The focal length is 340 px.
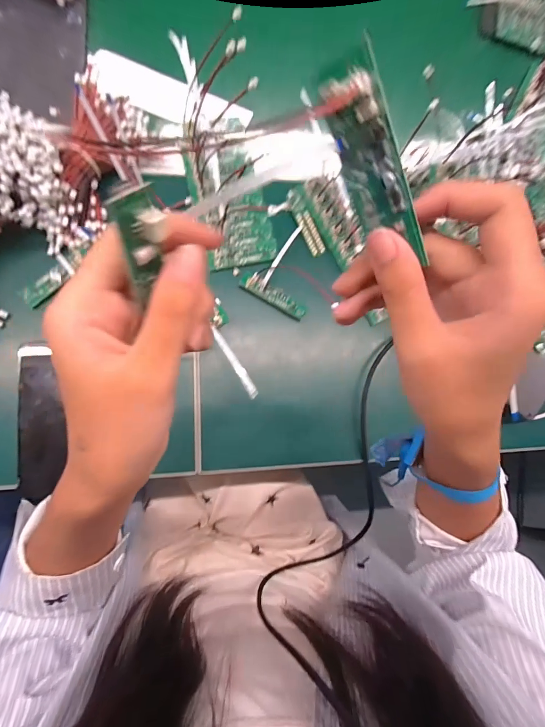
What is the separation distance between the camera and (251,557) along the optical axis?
16.92 inches

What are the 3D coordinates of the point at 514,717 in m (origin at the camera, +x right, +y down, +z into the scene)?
(0.140, 0.205, 0.198)

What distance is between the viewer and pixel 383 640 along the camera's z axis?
23.7cm

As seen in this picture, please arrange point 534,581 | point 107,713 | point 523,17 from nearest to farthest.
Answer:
point 107,713
point 534,581
point 523,17

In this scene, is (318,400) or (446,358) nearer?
(446,358)

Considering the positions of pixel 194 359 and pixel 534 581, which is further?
pixel 194 359

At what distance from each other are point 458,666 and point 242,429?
0.249m

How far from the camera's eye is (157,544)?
17.40 inches

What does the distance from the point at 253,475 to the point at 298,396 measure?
14.6 cm

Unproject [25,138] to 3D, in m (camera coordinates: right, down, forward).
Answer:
(-0.232, -0.211, 0.321)

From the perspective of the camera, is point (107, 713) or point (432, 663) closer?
point (107, 713)

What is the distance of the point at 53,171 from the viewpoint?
0.337 metres

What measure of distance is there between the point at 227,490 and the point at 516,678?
309 millimetres

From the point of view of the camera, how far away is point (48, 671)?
0.217m

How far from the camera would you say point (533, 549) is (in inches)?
46.54

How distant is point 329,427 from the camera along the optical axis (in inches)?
14.56

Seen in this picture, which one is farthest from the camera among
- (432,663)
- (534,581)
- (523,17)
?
(523,17)

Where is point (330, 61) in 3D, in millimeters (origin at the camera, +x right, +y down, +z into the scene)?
(96, -496, 563)

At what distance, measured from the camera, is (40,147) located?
1.072 ft

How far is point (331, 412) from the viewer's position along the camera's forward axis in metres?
0.372

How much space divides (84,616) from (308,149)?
1.579ft

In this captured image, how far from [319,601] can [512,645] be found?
0.750 ft

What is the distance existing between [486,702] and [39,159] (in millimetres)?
550
